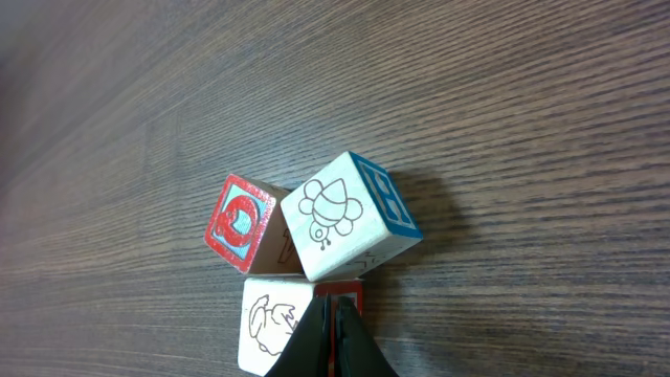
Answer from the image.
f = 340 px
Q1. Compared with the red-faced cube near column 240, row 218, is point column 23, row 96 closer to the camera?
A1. nope

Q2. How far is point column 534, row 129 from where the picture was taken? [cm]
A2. From where the picture was taken, point column 534, row 129 is about 10.4 cm away.

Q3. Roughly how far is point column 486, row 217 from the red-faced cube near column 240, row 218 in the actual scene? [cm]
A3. From point column 486, row 217 to the red-faced cube near column 240, row 218 it is 8.4 cm.

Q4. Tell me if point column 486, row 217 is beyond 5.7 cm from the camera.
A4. yep

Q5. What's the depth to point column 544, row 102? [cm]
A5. Point column 544, row 102 sits 10.3 cm from the camera.

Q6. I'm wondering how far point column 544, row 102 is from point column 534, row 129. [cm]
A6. The distance from point column 534, row 129 to point column 544, row 102 is 0.9 cm.

